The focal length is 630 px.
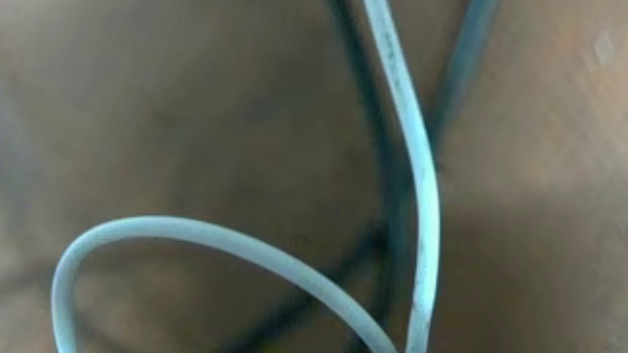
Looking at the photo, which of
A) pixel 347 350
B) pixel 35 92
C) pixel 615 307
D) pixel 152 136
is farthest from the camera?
pixel 35 92

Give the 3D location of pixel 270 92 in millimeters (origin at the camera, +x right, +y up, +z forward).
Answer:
(-10, 20, 151)

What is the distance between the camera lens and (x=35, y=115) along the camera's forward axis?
0.186 m

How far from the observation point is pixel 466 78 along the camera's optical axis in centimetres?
12.9

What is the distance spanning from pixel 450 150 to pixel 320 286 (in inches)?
1.55

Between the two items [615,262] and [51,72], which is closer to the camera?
[615,262]

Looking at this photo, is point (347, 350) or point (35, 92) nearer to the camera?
point (347, 350)

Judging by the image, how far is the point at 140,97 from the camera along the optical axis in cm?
16.9

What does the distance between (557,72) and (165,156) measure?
0.316 feet

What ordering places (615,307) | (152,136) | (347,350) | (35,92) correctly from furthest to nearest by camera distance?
(35,92), (152,136), (347,350), (615,307)

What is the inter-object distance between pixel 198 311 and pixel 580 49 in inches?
4.10

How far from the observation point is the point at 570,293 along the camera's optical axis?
4.57 inches

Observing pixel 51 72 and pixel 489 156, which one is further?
pixel 51 72

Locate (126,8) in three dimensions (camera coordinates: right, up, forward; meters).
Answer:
(-0.048, 0.044, 0.174)

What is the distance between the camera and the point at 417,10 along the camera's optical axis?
0.136 meters

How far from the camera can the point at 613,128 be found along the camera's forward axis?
11.5cm

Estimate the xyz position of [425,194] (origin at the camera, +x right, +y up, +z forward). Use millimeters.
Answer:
(23, -4, 128)

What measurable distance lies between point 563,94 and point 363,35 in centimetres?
4.6

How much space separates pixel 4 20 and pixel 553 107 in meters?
0.157

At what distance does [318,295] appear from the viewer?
134 millimetres

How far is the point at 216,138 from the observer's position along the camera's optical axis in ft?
0.516

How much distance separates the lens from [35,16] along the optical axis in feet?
0.620
